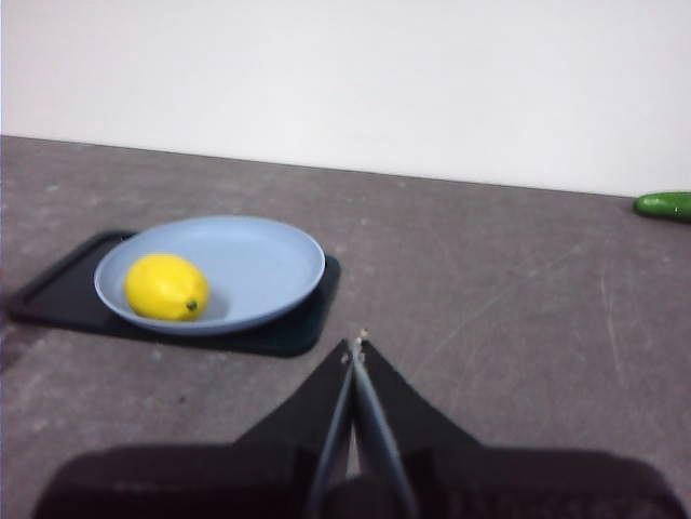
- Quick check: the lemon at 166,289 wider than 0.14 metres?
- no
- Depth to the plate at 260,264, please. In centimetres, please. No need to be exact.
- 49 centimetres
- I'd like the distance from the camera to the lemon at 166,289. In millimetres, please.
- 370 millimetres
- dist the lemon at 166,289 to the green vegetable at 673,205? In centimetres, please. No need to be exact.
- 64 centimetres
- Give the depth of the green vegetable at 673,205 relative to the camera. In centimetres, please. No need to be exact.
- 65 centimetres
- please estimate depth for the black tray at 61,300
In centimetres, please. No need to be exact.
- 43 centimetres
